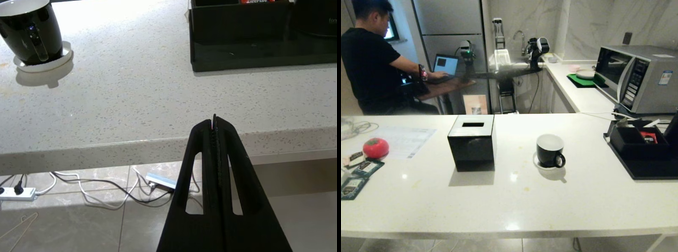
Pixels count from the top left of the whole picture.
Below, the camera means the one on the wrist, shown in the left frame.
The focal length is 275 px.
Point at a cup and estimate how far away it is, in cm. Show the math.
Position in the image: (28, 29)
Opposite edges: (5, 43), (57, 22)
Span in pixels = sqrt((57 - 5)^2 + (43 - 22)^2) = 56 px
Actual span: about 8.5 cm
Depth = focal length * actual span / span in pixels = 275 * 8.5 / 56 = 41.7 cm
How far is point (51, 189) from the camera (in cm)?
133.7
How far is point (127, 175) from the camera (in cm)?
136.8
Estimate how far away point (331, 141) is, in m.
0.340
